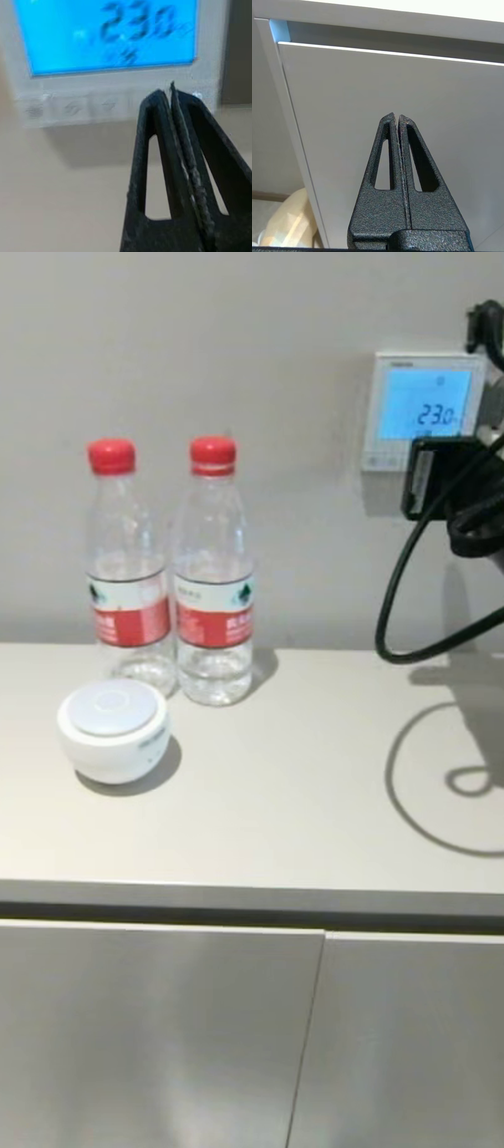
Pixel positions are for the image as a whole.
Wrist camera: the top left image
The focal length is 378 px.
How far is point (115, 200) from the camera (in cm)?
21.6
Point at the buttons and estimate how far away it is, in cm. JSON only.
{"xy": [71, 108], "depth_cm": 15.7}
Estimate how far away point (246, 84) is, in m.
0.15
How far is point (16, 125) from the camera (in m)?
0.18
